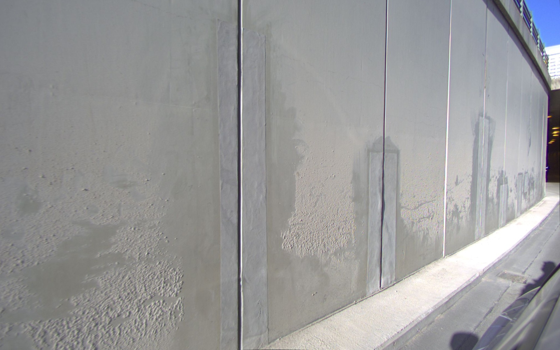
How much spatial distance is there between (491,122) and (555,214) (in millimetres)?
6195

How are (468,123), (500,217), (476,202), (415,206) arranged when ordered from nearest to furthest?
(415,206)
(468,123)
(476,202)
(500,217)

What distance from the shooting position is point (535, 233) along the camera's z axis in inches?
271

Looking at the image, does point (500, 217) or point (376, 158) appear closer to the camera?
point (376, 158)

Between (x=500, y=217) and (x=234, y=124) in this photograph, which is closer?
(x=234, y=124)

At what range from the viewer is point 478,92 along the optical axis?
551 centimetres

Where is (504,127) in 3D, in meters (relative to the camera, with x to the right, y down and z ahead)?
(5.51, -1.02, 7.00)

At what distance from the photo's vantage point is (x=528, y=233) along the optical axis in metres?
6.48

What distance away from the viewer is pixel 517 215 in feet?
27.7

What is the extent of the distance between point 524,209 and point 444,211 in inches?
267

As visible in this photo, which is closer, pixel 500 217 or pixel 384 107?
pixel 384 107

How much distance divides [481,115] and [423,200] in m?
2.94

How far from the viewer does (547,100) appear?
12.6 meters

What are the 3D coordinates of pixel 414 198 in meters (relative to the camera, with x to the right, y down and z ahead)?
(1.88, 0.36, 3.93)

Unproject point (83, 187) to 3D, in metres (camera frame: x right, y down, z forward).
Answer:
(-0.98, 0.08, 1.47)

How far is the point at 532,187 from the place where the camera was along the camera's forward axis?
10.3m

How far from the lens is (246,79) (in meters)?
2.04

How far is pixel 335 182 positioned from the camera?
2.79 meters

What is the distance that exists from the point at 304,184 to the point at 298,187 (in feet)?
0.28

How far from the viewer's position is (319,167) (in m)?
2.64

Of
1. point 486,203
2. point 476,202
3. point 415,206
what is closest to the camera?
point 415,206

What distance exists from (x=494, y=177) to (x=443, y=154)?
309 cm

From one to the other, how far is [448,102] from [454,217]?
187 centimetres
